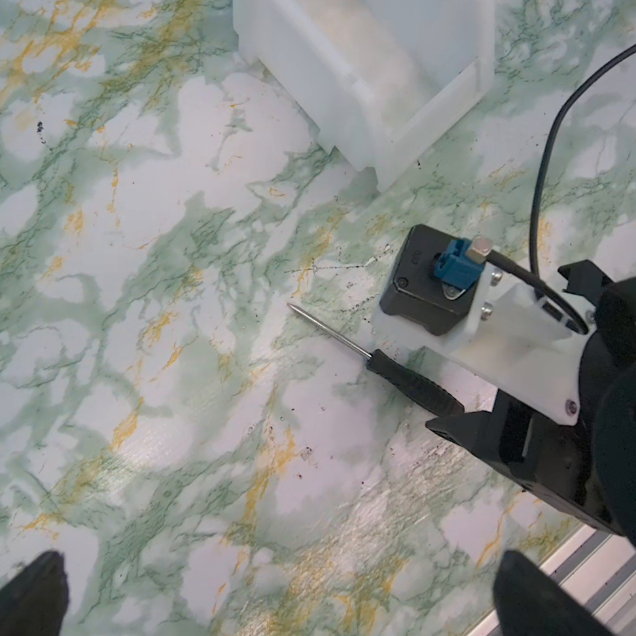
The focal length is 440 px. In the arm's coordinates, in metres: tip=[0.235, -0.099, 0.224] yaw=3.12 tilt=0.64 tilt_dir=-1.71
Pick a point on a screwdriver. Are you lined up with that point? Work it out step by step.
Screwdriver: at (414, 384)
Spot straight below the gripper: (238, 461)
Gap right in the image ~ 0.122 m
Gap up in the image ~ 0.049 m
Image right, in the arm's axes = (cos(yaw), sin(yaw)) = (cos(3.12), sin(3.12)) = (-1.000, 0.022)
Image up, in the arm's axes = (-sin(yaw), cos(yaw)) = (-0.022, -1.000)
Move = gap right * image right + gap up * image up = 0.122 * (-1.000, 0.022) + 0.049 * (-0.022, -1.000) = (-0.123, -0.046) m
Target = tip + move = (0.235, -0.099) + (-0.123, -0.046) = (0.112, -0.145) m
Length of the move = sqrt((-0.123)**2 + (-0.046)**2) = 0.131 m
Lined up (within 0.02 m)? 0.131 >= 0.02, so no
